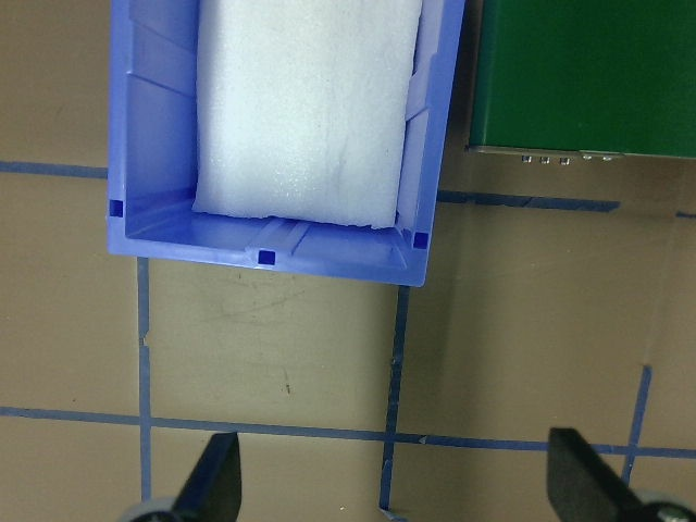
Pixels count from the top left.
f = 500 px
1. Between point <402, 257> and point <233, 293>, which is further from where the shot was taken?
Point <233, 293>
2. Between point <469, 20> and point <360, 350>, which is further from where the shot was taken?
Point <360, 350>
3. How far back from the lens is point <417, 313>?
Around 46.8 cm
